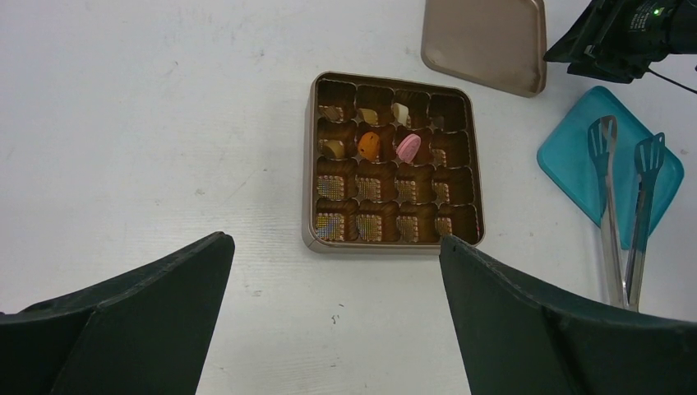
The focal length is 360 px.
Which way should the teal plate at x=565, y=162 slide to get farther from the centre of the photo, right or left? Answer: right
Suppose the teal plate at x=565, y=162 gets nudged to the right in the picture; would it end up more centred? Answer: no
